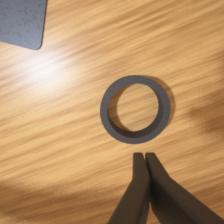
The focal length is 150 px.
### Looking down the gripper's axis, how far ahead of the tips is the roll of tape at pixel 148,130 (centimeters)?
That'd be 13.3 centimeters.

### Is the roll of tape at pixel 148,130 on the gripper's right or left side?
Easy: right.

